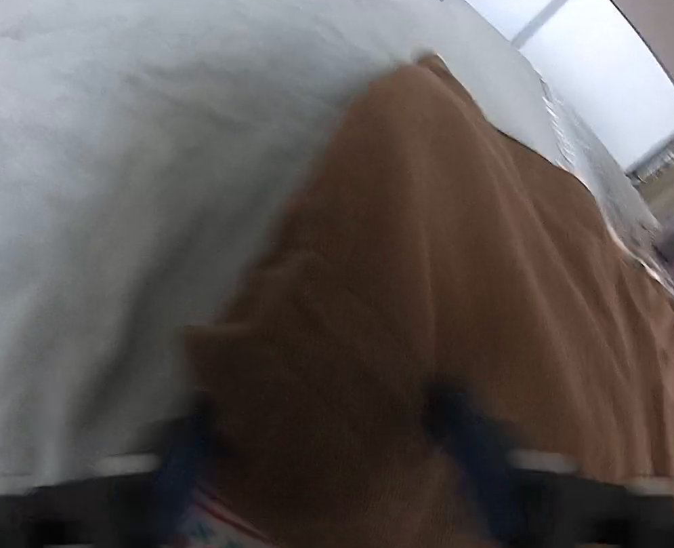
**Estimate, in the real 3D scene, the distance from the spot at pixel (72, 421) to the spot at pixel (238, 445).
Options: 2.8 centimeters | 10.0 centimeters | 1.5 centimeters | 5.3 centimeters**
5.3 centimeters

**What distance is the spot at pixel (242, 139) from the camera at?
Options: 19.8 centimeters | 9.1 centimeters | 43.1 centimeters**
19.8 centimeters

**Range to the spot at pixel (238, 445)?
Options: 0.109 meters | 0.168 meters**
0.109 meters

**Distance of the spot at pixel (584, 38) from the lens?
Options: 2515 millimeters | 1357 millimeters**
1357 millimeters

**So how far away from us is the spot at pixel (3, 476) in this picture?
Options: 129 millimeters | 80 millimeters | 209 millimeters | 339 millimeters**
80 millimeters

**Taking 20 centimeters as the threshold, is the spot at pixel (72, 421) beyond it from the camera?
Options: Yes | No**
No

